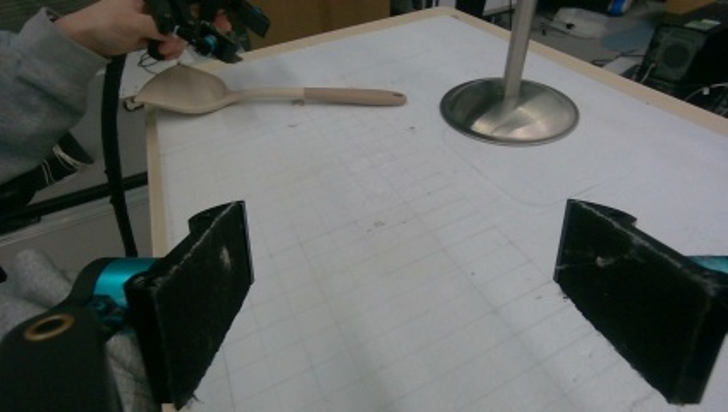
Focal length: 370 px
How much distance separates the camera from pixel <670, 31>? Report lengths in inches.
51.5 inches.

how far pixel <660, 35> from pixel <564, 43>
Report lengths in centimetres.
99.8 centimetres.

